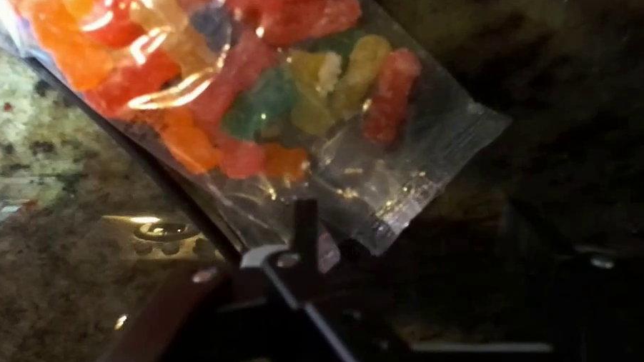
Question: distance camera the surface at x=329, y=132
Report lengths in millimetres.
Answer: 166

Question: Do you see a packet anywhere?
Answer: yes

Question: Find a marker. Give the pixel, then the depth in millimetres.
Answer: no marker in this image

